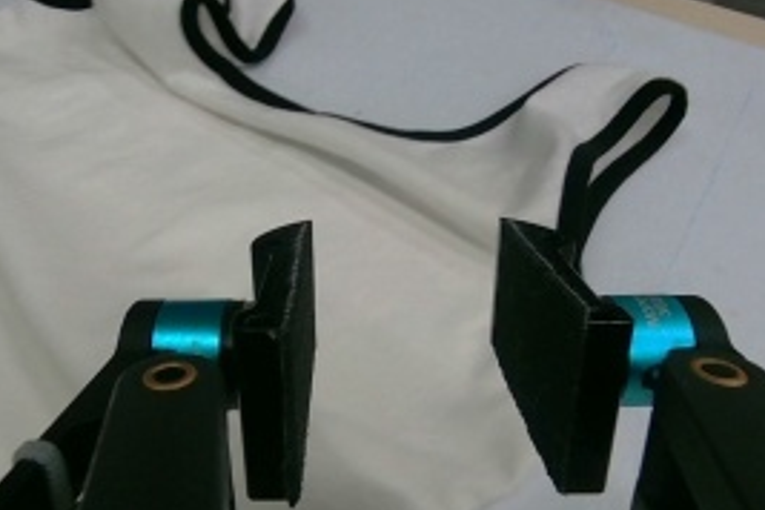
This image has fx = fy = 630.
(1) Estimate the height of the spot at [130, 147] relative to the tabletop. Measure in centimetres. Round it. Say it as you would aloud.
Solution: zero centimetres
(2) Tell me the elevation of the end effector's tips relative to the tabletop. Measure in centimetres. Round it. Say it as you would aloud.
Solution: eight centimetres
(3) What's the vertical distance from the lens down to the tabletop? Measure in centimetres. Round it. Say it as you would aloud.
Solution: seventeen centimetres
